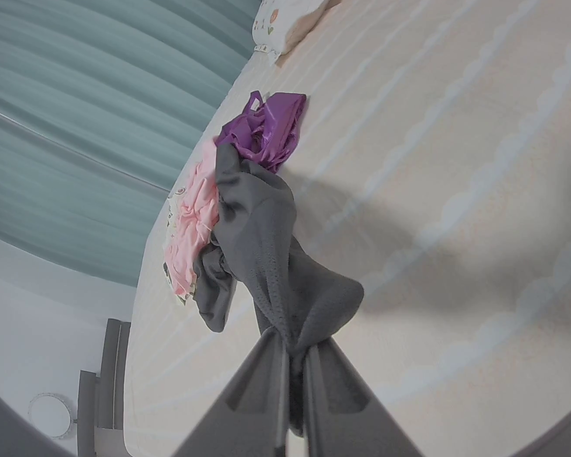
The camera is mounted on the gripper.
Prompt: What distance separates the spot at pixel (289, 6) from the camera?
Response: Around 16.8 inches

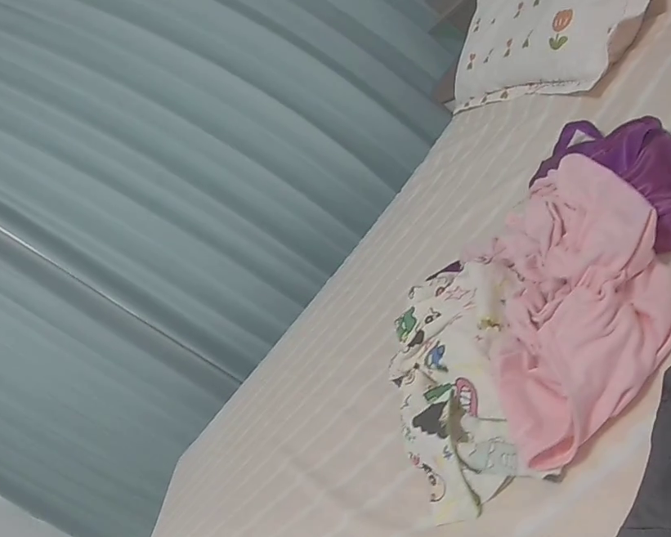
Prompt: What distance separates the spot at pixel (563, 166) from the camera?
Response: Around 18.0 inches

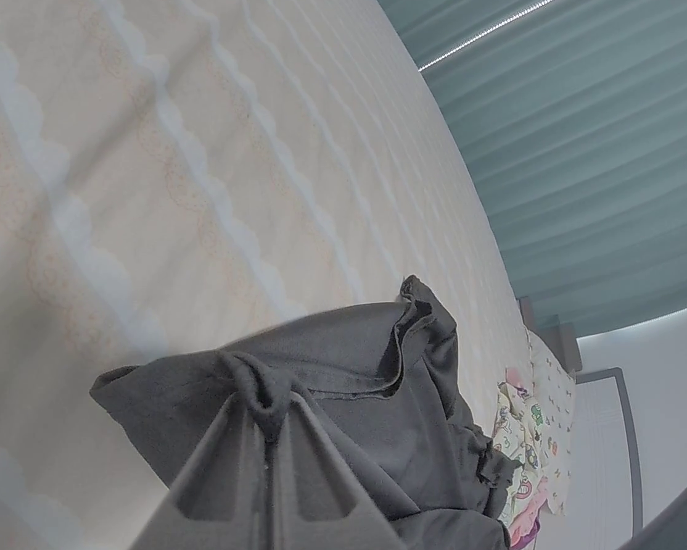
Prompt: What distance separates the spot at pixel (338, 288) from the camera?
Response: Around 9.4 inches

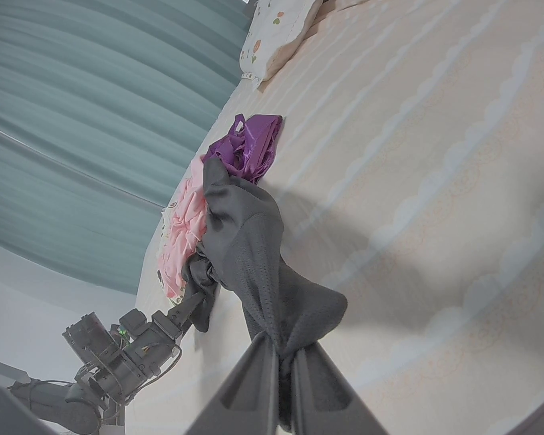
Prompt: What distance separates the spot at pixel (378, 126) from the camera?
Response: Around 7.6 inches

